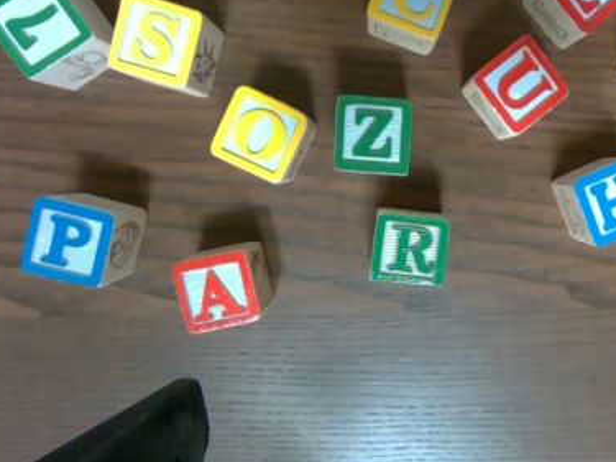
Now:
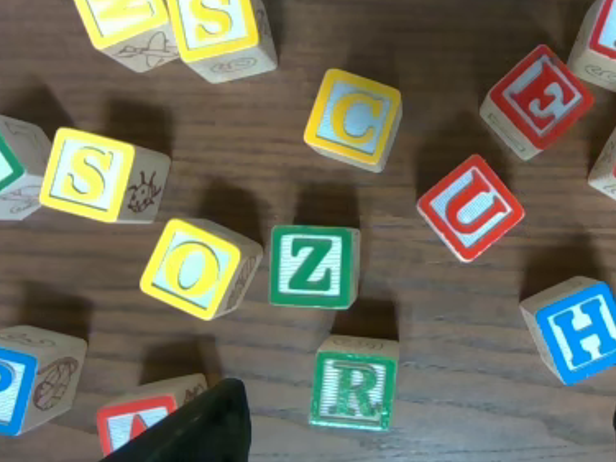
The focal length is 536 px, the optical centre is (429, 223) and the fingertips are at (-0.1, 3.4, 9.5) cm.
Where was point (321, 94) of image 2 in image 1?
out of view
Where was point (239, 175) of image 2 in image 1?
[291, 53]
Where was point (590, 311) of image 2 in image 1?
out of view
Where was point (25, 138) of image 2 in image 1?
[84, 4]
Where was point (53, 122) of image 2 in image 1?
out of view
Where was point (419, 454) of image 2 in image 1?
[457, 315]
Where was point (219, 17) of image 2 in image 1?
out of view
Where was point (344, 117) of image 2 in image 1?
out of view
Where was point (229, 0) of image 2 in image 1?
out of view
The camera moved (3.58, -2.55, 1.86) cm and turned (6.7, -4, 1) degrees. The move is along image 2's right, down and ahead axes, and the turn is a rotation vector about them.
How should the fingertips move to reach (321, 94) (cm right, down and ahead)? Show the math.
Same point in image 1: out of view, so can't triangulate
Depth by eye ≈ 19.7 cm
Right of the camera = (x − centre x) × depth ÷ focal length = (321 − 429) × 19.7 ÷ 536 = -4.0 cm
Down from the camera = (y − centre y) × depth ÷ focal length = (94 − 223) × 19.7 ÷ 536 = -4.7 cm
Offset = (right, down, depth) − fingertips = (-4.0, -4.7, 19.7) − (-0.1, 3.4, 9.5) = (-3.9, -8.1, 10.2) cm
Between the fingers? no
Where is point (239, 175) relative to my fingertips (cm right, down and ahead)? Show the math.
Same point in image 1: (291, 53)
Lens distortion: small
Without the rotation = (291, 53) rotated by (-6.7, 4, -1) degrees = (331, 124)
Shift in x = 331 − 239 = 92 px
Pixels from centre = 331 − 429 = -98 px
Depth = (focal length × move right − pixels from centre × move ahead) ÷ shift = (536 × 3.58 − (-98) × 1.86) ÷ 92 = (1918.88 − (-182.28)) ÷ 92 = 2101.16 ÷ 92 = 22.8 cm
Right of the camera = (x − centre x) × depth ÷ focal length = (239 − 429) × 22.8 ÷ 536 = -8.1 cm
Down from the camera = (y − centre y) × depth ÷ focal length = (175 − 223) × 22.8 ÷ 536 = -2.0 cm
Offset = (right, down, depth) − fingertips = (-8.1, -2.0, 22.8) − (-0.1, 3.4, 9.5) = (-8.0, -5.4, 13.3) cm
Between the fingers? no
